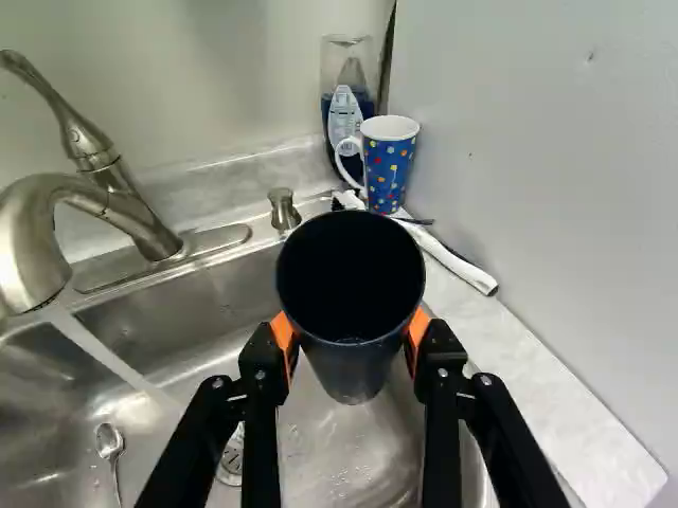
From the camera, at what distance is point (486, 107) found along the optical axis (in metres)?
0.277

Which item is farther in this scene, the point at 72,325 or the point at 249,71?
the point at 249,71

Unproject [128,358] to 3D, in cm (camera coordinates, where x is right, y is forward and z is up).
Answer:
(-37.1, 41.9, -15.9)

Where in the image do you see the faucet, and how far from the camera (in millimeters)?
(134, 217), 306 millimeters

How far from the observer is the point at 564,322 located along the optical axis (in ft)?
0.894

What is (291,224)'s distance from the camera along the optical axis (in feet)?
1.463

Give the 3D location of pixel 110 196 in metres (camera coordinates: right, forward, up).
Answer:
(-0.255, 0.265, 0.073)

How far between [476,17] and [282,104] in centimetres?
29.9

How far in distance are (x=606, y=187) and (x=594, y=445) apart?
0.795 ft

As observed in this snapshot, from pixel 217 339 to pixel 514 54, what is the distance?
587 millimetres

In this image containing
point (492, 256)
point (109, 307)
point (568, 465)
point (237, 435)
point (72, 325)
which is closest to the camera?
point (72, 325)

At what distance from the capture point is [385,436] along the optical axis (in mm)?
408

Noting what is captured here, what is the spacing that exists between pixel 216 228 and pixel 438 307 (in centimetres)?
38.1

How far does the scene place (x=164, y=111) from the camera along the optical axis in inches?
14.29

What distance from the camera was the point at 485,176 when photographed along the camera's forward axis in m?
0.305

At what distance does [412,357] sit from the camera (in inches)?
5.63

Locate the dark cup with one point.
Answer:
[352,376]

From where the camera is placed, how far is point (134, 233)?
32.3cm

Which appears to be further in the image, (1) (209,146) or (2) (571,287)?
(1) (209,146)
